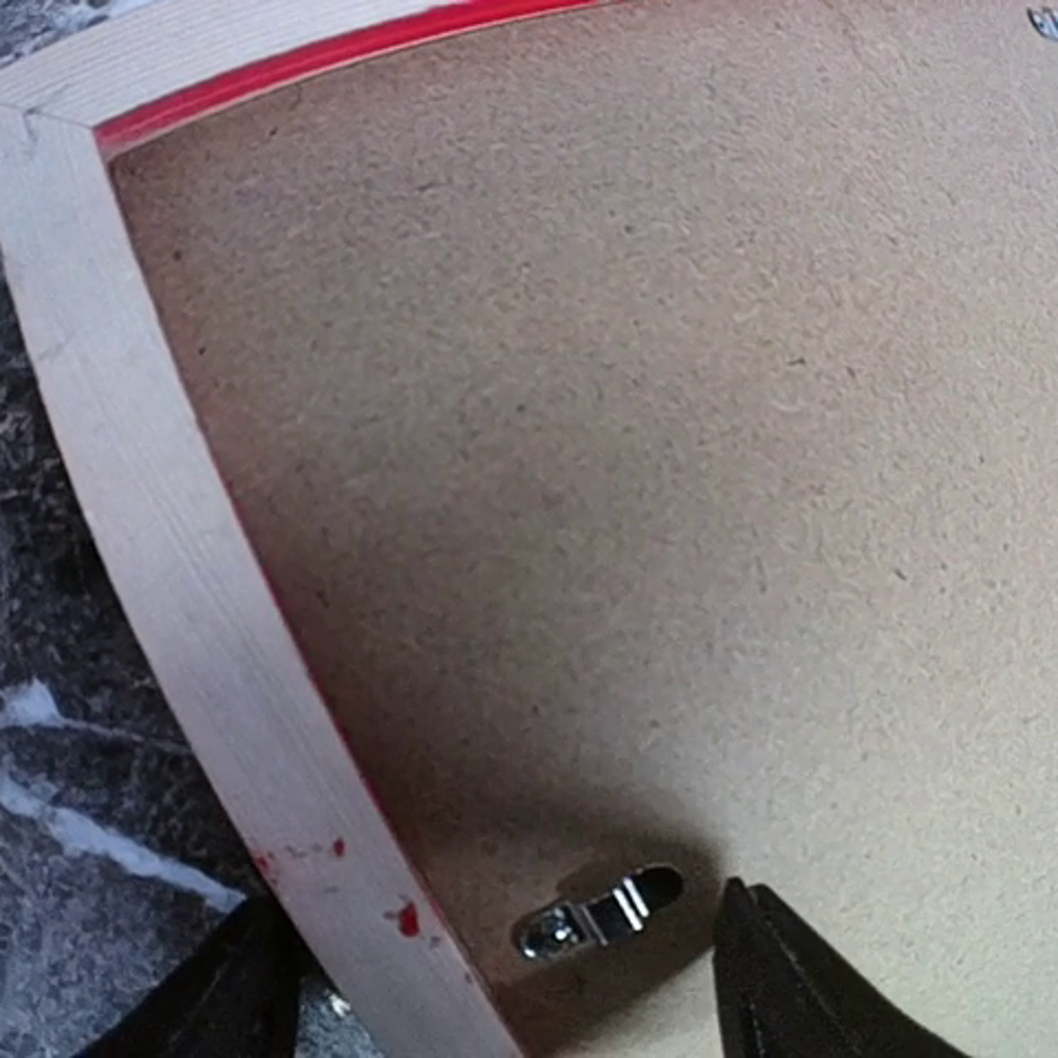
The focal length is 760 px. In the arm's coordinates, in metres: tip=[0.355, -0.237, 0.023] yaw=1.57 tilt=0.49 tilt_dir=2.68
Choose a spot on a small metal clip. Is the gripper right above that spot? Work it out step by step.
Small metal clip: at (560, 926)
Spot straight below the gripper: (505, 929)
Gap right in the picture: about 0.008 m
Gap up in the picture: about 0.000 m
Picture right, in the arm's axes = (cos(yaw), sin(yaw)) = (cos(1.57), sin(1.57)) = (0.001, 1.000)
Picture up, in the arm's axes = (-sin(yaw), cos(yaw)) = (-1.000, 0.001)
Move = gap right * picture right + gap up * picture up = 0.008 * (0.001, 1.000) + 0.000 * (-1.000, 0.001) = (0.000, 0.008) m
New position = tip + move = (0.355, -0.237) + (0.000, 0.008) = (0.355, -0.229) m
Distance to move = sqrt(0.000^2 + 0.008^2) = 0.008 m
Lined up (within 0.02 m)? 0.008 < 0.02, so yes
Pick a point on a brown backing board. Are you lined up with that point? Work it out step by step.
Brown backing board: at (702, 386)
Spot straight below the gripper: (505, 929)
Gap right in the picture: about 0.028 m
Gap up in the picture: about 0.073 m
Picture right, in the arm's axes = (cos(yaw), sin(yaw)) = (cos(1.57), sin(1.57)) = (0.001, 1.000)
Picture up, in the arm's axes = (-sin(yaw), cos(yaw)) = (-1.000, 0.001)
Move = gap right * picture right + gap up * picture up = 0.028 * (0.001, 1.000) + 0.073 * (-1.000, 0.001) = (-0.073, 0.028) m
New position = tip + move = (0.355, -0.237) + (-0.073, 0.028) = (0.282, -0.209) m
Distance to move = sqrt((-0.073)^2 + 0.028^2) = 0.078 m
Lined up (within 0.02 m)? 0.078 >= 0.02, so no
